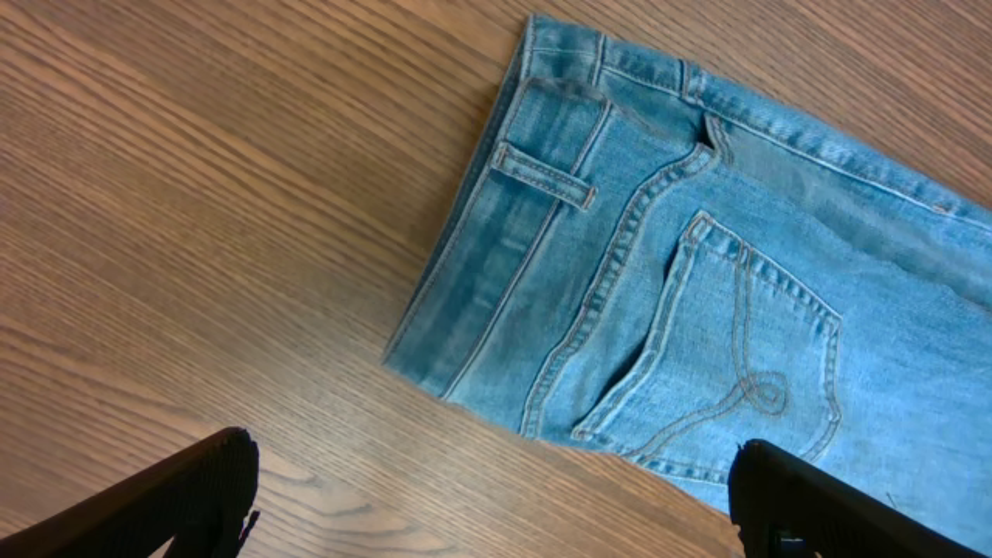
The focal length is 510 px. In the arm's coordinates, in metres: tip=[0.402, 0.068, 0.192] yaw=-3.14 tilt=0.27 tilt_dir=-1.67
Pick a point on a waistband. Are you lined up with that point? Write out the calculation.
Waistband: at (482, 265)
Spot straight below the gripper: (487, 297)
Offset right in the image: about -0.002 m
Offset up in the image: about 0.014 m
Image right, in the arm's axes = (cos(yaw), sin(yaw)) = (cos(-3.14), sin(-3.14)) = (-1.000, -0.002)
Image up, in the arm's axes = (-sin(yaw), cos(yaw)) = (0.002, -1.000)
Move = offset right * image right + offset up * image up = -0.002 * (-1.000, -0.002) + 0.014 * (0.002, -1.000) = (0.002, -0.014) m
New position = tip + move = (0.402, 0.068) + (0.002, -0.014) = (0.404, 0.054) m
Distance to move = sqrt(0.002^2 + (-0.014)^2) = 0.014 m
Lined up (within 0.02 m)? 0.014 < 0.02, so yes
